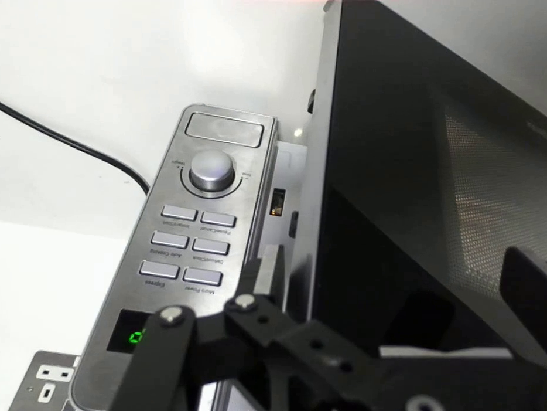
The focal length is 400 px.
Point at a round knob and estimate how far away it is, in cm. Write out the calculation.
Position in the image: (211, 172)
Opposite edges: (190, 170), (233, 170)
Span in the image = 233 - 190 = 43 px
Physical span ≈ 3.1 cm
Distance = focal length * physical span / span in the image = 400 * 3.1 / 43 = 28.8 cm
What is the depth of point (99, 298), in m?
0.55
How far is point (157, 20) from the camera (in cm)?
29.9
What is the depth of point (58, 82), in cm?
35.7
